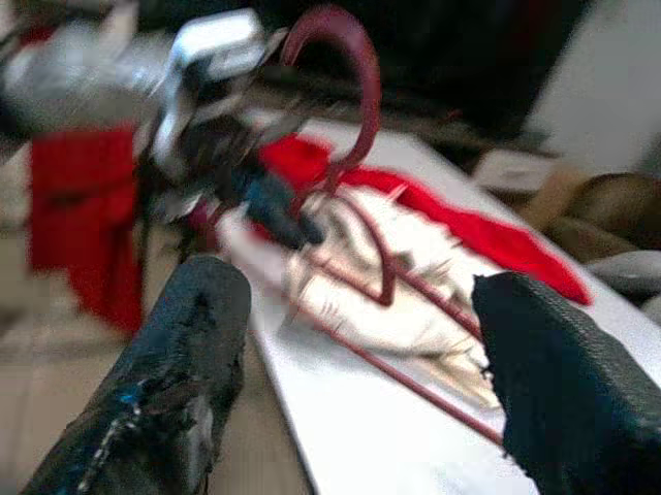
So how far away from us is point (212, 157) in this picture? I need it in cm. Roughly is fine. 29 cm
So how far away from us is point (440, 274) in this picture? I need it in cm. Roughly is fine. 49 cm
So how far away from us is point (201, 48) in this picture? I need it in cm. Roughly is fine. 23 cm
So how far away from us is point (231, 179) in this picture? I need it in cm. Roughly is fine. 31 cm
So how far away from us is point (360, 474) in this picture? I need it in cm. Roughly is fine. 30 cm
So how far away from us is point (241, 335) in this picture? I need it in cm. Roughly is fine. 9 cm
